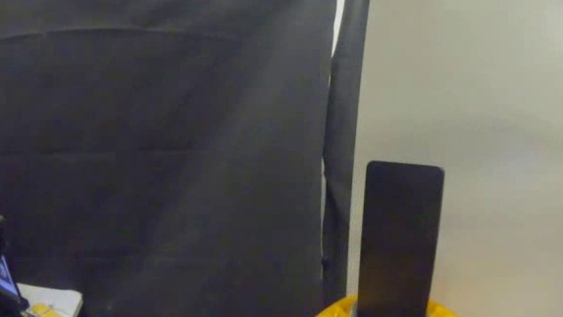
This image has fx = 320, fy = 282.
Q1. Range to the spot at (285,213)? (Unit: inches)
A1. 23.8 inches.

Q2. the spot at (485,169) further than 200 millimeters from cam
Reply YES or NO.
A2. NO

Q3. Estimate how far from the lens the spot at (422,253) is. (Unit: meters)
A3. About 0.106 meters from the camera.

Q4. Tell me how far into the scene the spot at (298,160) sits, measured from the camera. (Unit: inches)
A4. 24.1 inches, roughly.

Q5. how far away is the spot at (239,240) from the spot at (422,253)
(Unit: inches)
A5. Around 20.6 inches, point to point.

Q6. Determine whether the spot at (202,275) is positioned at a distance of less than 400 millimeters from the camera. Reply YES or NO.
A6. NO

